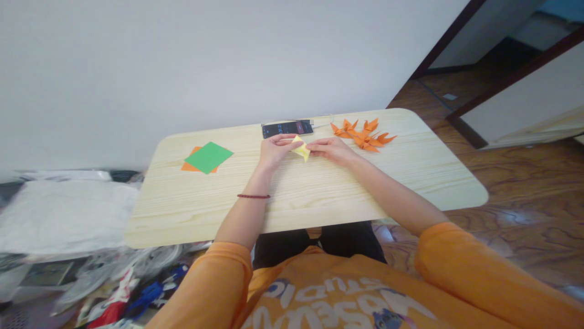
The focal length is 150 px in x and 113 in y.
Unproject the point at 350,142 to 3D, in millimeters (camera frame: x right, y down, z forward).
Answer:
(152, -85, 396)

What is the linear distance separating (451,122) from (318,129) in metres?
1.664

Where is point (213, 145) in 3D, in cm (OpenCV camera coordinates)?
(-23.3, -7.9, 41.5)

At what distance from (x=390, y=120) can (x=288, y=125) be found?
310mm

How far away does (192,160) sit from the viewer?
396 mm

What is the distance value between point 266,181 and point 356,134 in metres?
0.289

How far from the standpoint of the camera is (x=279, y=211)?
1.036 ft

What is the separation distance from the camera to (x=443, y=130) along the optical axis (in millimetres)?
1316

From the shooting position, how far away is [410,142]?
39.0 cm

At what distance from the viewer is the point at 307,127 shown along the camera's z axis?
42.4cm

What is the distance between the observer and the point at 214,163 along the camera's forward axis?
1.271 ft

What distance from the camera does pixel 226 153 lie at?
1.322 ft

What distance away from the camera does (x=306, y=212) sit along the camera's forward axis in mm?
308

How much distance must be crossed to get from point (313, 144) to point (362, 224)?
0.345 meters

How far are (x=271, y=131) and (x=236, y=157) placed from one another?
142 millimetres

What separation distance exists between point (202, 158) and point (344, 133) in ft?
1.319

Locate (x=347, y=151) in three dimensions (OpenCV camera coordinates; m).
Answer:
(0.107, -0.041, 0.300)

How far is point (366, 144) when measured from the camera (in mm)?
378
